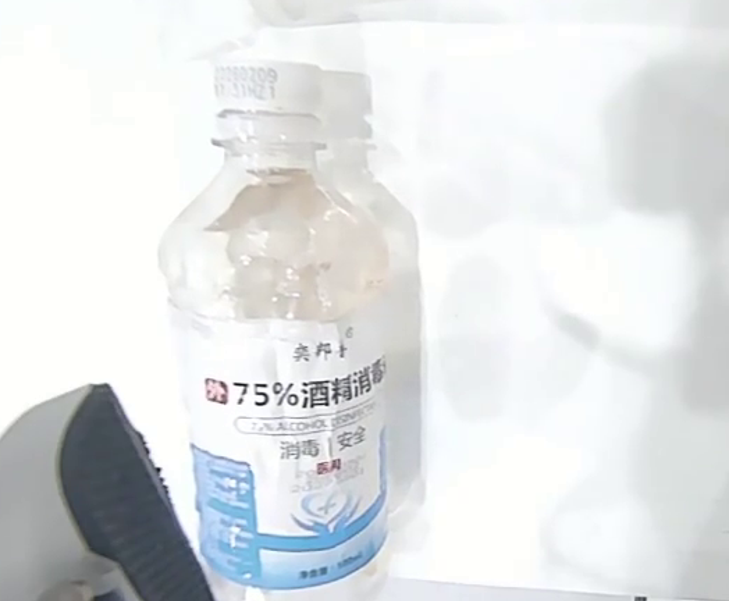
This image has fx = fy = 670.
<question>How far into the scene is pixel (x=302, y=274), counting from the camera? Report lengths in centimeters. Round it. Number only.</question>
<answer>19</answer>
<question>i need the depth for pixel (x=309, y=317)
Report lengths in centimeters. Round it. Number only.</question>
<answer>19</answer>
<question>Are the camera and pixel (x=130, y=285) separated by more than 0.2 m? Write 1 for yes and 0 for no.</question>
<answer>1</answer>
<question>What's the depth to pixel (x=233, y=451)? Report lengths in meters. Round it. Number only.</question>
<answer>0.20</answer>
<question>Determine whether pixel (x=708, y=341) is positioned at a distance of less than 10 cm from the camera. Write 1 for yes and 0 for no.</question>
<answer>0</answer>
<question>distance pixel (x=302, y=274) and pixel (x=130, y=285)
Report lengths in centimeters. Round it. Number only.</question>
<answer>10</answer>
